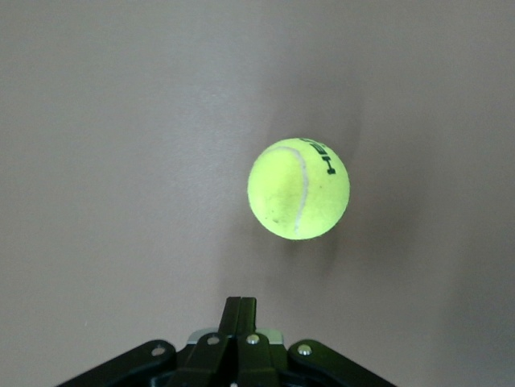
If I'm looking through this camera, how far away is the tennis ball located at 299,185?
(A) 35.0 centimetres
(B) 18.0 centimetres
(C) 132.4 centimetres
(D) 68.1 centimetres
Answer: (B) 18.0 centimetres
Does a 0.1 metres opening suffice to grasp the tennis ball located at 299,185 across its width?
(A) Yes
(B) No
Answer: (A) Yes
